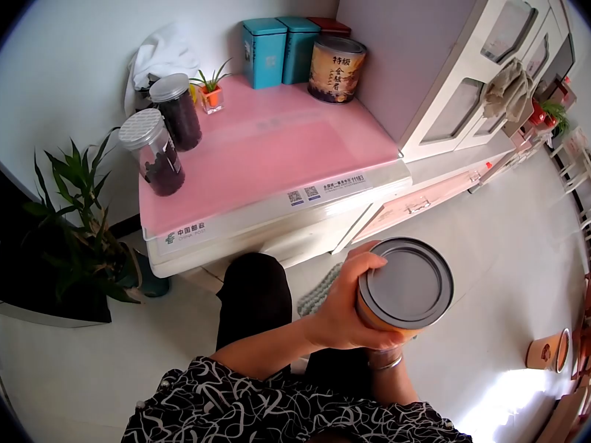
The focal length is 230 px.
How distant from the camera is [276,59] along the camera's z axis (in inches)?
14.02

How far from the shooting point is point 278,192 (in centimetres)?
31.0

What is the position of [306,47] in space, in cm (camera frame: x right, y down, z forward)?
(1.8, -32.9, 33.5)

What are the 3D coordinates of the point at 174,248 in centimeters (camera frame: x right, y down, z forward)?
(-15.8, 3.4, 26.4)

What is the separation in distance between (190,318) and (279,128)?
72.1 centimetres

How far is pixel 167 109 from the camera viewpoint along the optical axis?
25.1 centimetres

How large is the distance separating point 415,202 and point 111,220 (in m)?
1.049

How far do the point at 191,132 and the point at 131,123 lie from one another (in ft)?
0.395

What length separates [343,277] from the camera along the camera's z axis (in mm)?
202

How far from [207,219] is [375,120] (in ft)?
1.163

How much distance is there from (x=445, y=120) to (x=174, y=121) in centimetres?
48.7

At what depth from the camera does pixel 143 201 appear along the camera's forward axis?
28.2cm

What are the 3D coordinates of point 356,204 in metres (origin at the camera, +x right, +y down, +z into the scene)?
(0.093, -0.026, 0.342)

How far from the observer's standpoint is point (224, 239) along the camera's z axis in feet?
0.916

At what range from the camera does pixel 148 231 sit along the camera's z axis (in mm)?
267

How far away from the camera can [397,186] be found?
0.361 meters

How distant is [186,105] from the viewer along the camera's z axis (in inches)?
10.71
